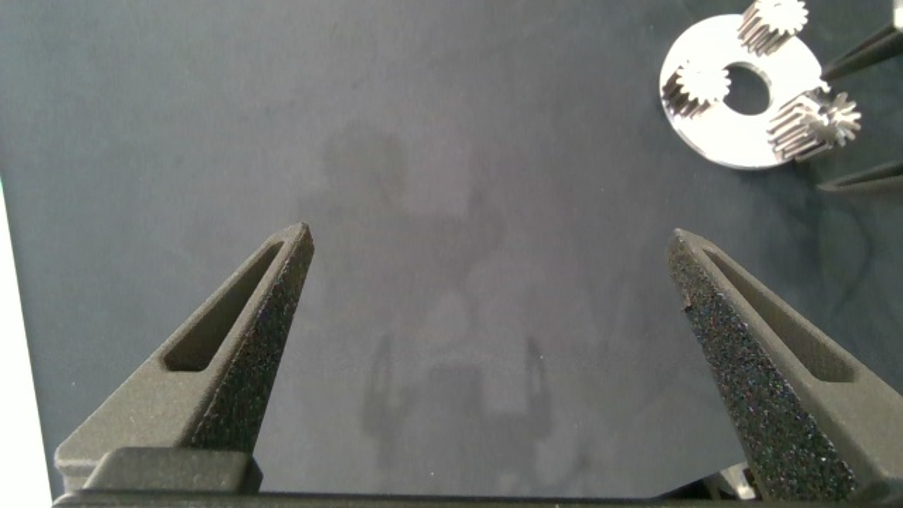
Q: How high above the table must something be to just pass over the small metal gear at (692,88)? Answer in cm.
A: 2.9
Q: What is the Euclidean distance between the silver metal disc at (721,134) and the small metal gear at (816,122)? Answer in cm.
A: 5.8
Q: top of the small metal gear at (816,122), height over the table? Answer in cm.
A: 5.3
